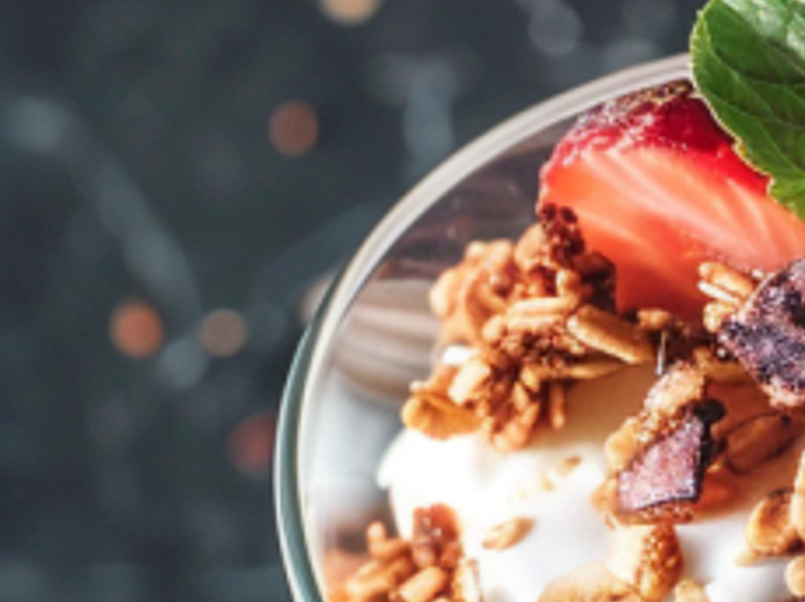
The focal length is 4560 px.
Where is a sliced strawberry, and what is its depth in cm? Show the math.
Location: (670, 197)
Opposite edges: (565, 134), (785, 264)
Span in pixels = √((785 − 565)² + (264 − 134)²) = 256 px
Physical span ≈ 1.7 cm
Distance from the camera = focal length × physical span / span in pixels = 4560 × 1.7 / 256 = 30.3 cm
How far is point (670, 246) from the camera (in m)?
0.313
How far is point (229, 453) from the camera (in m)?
0.455
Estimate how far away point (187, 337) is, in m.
0.466
